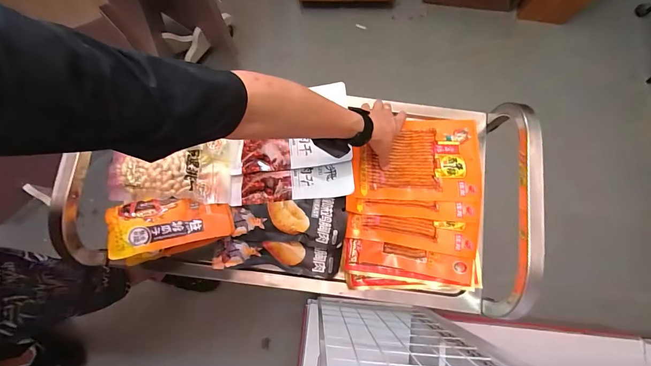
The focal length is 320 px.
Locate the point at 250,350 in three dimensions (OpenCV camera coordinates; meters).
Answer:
(-0.296, 0.661, 1.276)

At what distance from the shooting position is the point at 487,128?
672 millimetres

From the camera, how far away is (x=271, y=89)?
0.339 meters

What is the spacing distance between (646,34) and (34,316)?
7.313 feet

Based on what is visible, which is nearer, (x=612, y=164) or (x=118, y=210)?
(x=118, y=210)

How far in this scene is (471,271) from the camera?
0.596 metres

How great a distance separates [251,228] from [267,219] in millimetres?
32

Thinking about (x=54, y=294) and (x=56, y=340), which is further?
(x=56, y=340)

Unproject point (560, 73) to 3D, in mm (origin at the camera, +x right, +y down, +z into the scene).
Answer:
(1093, -508, 1508)

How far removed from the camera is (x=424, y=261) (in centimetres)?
60.0

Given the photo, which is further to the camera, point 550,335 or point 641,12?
point 641,12

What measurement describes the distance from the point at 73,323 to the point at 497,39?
2.068 m

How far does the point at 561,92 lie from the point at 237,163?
1.630m

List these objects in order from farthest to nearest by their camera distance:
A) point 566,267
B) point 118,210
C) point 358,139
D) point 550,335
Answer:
point 566,267, point 550,335, point 118,210, point 358,139

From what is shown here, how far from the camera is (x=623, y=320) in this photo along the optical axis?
3.574 ft

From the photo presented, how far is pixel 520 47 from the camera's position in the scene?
1.517 meters

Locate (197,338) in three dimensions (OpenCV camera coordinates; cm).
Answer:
(-49.6, 60.1, 125.3)

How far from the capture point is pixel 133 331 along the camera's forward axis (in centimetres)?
118.3

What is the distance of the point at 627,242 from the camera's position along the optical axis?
3.752 feet

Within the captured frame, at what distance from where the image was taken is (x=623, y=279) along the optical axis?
1.095 metres

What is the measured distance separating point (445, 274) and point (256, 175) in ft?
1.307

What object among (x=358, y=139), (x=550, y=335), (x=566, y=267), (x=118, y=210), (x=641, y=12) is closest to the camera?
(x=358, y=139)

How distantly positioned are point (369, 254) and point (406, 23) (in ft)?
4.224
